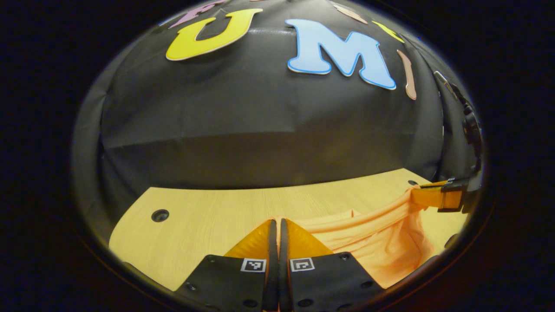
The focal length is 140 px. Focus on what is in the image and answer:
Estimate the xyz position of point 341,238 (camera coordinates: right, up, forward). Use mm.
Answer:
(112, -155, 187)

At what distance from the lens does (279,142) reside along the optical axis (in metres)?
0.34

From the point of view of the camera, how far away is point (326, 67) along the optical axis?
0.928 feet

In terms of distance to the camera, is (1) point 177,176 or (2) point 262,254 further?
(1) point 177,176

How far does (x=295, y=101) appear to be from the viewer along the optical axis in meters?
0.31

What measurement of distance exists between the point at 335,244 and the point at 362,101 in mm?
408

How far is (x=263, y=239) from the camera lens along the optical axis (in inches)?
3.94

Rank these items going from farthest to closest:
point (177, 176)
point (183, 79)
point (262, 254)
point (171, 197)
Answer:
point (177, 176) > point (171, 197) > point (183, 79) > point (262, 254)

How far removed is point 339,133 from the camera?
0.35 meters

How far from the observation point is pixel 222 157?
0.33 m

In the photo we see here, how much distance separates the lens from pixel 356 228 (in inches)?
7.83

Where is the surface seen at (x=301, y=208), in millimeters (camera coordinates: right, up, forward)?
(53, -125, 293)

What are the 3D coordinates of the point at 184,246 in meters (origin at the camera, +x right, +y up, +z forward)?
(-0.169, -0.180, 0.160)

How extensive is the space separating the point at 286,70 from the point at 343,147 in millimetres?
283

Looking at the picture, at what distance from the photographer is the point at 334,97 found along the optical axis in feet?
1.04

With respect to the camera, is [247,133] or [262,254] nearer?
[262,254]

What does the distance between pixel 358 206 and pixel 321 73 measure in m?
0.40

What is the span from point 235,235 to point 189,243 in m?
0.10

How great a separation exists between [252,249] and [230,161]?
0.933 feet

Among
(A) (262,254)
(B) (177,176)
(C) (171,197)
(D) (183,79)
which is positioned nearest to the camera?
(A) (262,254)

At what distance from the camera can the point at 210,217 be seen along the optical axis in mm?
250

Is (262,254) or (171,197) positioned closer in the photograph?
(262,254)

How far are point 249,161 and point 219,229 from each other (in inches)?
7.84
